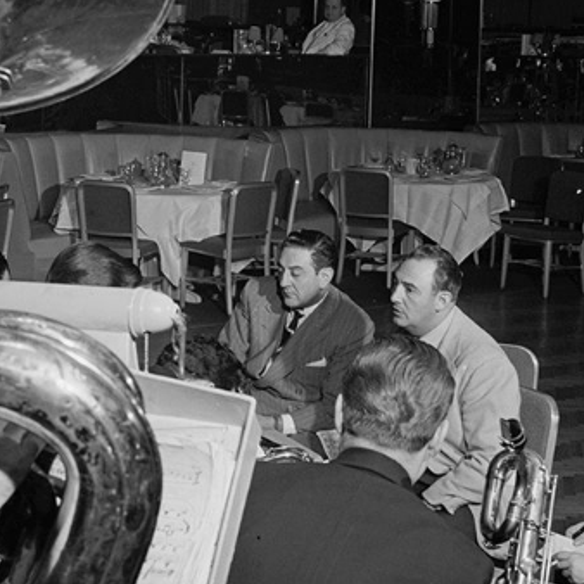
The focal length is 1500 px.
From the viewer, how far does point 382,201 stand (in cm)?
923

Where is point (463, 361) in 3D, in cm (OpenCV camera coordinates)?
(45, 18, 394)

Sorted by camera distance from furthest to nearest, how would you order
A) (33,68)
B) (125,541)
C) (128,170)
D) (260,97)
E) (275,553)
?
(260,97) → (128,170) → (275,553) → (33,68) → (125,541)

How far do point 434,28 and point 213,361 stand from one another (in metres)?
9.47

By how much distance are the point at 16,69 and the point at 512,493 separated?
1.33 metres

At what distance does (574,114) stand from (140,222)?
7.18 m

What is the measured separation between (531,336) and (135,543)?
6965 mm

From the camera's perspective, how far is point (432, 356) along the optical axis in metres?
2.74

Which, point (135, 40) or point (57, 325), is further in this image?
point (135, 40)

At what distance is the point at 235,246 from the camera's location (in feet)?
27.7

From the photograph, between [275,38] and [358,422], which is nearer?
[358,422]

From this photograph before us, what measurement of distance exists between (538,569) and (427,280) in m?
1.44

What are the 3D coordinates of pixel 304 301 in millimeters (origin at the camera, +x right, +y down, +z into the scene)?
(40, 29, 4641)

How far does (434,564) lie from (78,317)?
36.7 inches

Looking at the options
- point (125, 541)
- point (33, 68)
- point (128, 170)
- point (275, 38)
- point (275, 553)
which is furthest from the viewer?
point (275, 38)

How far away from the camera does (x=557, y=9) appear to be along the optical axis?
67.7ft

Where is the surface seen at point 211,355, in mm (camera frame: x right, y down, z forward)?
(-213, 167, 3993)

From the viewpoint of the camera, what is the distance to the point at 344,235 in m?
9.44

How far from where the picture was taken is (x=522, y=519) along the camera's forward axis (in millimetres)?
2640

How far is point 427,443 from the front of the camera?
8.70 feet

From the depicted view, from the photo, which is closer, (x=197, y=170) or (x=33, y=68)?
(x=33, y=68)

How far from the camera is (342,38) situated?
492 inches

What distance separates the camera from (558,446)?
5938 mm
